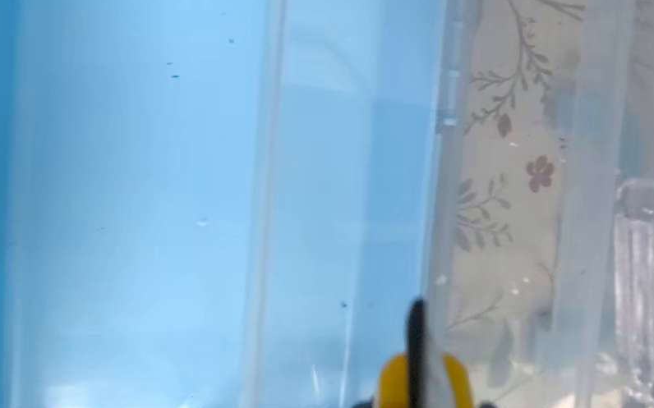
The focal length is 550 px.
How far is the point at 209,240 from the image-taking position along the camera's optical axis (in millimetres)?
253

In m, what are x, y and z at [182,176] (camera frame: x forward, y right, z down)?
(0.246, -0.058, -0.013)

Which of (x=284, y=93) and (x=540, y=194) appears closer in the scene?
(x=284, y=93)

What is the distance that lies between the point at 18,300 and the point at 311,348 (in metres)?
0.12

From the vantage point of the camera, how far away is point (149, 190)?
24.6cm

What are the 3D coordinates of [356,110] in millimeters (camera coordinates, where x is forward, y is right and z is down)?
(249, 14, -40)

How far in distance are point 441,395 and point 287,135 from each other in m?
0.18

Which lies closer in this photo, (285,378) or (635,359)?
(635,359)

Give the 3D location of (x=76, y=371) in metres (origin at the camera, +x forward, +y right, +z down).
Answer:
(0.257, -0.097, 0.061)

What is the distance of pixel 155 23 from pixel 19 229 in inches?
3.57

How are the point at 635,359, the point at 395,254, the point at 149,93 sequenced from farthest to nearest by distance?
1. the point at 395,254
2. the point at 149,93
3. the point at 635,359

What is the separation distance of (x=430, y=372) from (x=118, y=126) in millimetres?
189

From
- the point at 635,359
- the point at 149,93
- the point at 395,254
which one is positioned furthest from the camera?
the point at 395,254

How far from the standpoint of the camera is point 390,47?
0.806 feet

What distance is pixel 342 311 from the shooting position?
0.27m

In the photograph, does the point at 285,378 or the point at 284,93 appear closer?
the point at 284,93

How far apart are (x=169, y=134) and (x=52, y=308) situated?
0.08 metres

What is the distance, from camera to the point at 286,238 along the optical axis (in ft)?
0.84

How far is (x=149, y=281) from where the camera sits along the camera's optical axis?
253mm

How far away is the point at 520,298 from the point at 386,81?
0.13 meters

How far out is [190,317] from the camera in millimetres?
259

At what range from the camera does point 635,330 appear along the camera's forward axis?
0.16m

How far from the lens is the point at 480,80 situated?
0.26 metres
